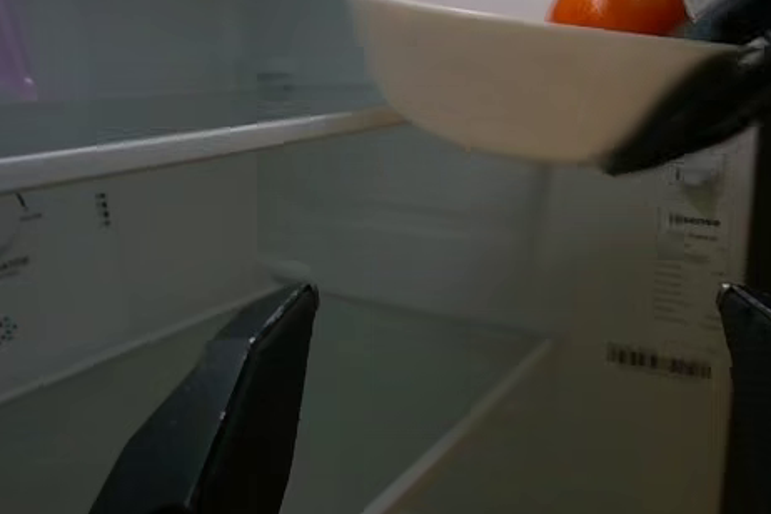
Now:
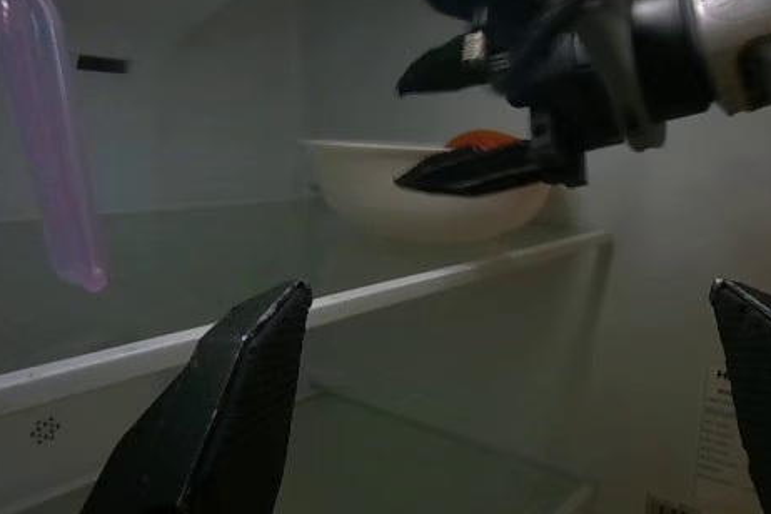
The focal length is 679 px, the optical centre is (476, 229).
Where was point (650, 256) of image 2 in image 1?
hidden
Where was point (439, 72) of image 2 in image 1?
moved
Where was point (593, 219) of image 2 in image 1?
hidden
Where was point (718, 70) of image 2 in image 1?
moved
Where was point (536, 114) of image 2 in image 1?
moved
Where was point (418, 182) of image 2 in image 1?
moved
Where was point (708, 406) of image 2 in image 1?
[661, 250]
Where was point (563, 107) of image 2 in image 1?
moved
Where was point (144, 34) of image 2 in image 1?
out of view
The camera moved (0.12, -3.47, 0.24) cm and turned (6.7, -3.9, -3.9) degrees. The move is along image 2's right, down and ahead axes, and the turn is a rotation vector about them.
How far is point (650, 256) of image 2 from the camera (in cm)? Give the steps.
In image 1: hidden, so can't triangulate
Estimated depth ≈ 41.0 cm
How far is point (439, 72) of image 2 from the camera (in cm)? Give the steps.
In image 1: it moved, so can't triangulate
Estimated depth ≈ 28.2 cm
